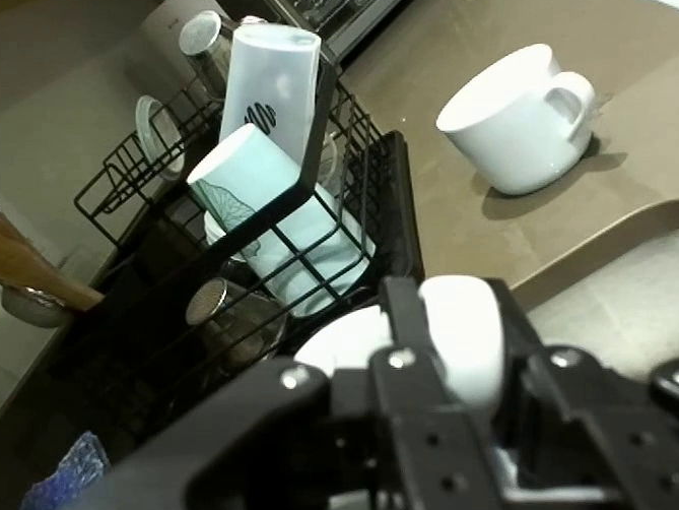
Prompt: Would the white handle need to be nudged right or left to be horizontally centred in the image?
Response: left

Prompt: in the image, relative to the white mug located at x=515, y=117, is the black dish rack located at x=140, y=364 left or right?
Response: left

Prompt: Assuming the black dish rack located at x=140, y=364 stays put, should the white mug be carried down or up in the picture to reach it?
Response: down

